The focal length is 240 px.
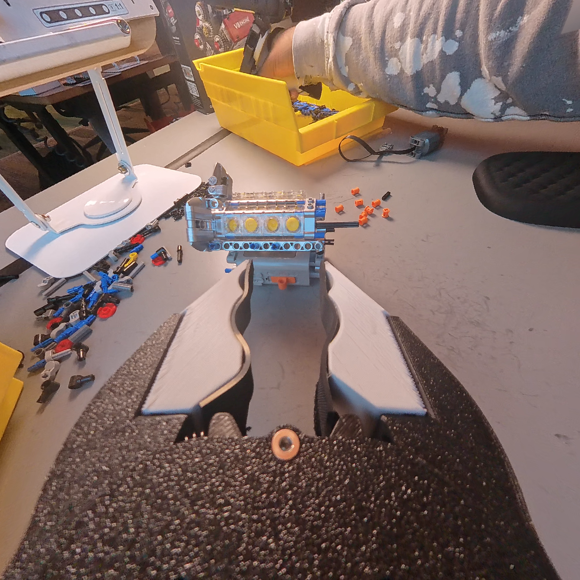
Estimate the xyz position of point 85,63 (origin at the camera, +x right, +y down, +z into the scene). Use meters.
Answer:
(-0.201, -0.223, 0.240)

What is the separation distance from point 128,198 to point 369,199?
32.5 cm

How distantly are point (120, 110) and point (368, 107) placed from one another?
9.799 feet

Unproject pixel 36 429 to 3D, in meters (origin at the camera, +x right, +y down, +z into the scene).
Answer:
(-0.179, 0.098, 0.171)

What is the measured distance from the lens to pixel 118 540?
0.040 metres

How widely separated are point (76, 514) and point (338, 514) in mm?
48

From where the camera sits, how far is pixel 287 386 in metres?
0.174

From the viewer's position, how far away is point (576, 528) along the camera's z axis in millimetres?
119

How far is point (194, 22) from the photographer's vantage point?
456 millimetres

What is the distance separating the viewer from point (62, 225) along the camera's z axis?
1.031 feet

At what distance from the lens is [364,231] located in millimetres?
267

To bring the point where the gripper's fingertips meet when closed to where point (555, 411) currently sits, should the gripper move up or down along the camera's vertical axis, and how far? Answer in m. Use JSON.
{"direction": "down", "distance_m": 0.089}

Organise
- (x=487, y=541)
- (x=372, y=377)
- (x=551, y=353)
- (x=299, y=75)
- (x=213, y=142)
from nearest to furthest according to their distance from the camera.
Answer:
(x=487, y=541) → (x=372, y=377) → (x=551, y=353) → (x=299, y=75) → (x=213, y=142)

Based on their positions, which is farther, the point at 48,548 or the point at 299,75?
the point at 299,75

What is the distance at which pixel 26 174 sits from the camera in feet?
7.364

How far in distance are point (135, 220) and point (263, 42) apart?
0.332 meters

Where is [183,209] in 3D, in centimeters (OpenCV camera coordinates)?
(-14.2, -10.7, 32.3)

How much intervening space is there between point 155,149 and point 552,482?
2.089ft

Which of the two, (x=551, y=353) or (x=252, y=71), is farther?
(x=252, y=71)

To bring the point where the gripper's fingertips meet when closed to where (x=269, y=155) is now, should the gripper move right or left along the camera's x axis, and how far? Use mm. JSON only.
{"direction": "left", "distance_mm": 34}

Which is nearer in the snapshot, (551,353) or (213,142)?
(551,353)

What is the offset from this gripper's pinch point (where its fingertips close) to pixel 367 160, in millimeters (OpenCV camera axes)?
(115, -177, 208)

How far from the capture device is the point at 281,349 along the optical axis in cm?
19.2

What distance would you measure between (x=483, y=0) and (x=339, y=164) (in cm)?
19.4

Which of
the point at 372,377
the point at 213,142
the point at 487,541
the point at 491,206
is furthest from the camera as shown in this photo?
the point at 213,142

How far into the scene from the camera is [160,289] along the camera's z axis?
0.243 metres

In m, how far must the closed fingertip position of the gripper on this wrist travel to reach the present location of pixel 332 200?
0.193
